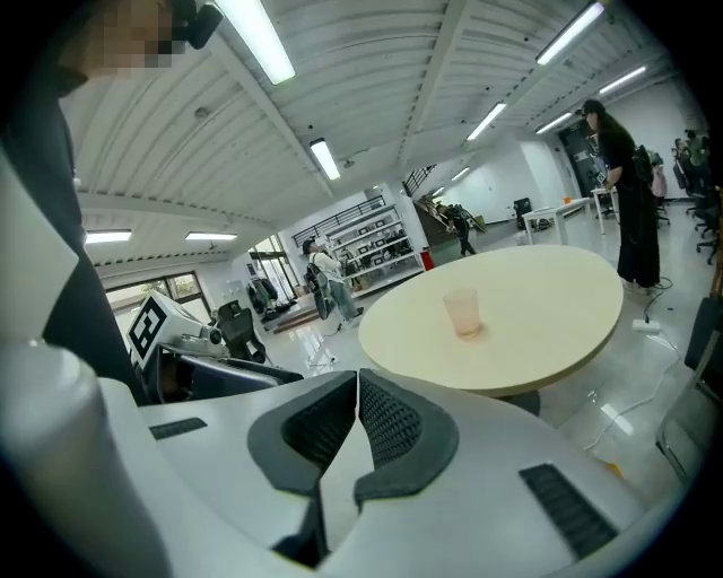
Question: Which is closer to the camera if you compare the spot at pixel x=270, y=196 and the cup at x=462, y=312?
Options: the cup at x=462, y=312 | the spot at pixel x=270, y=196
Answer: the cup at x=462, y=312

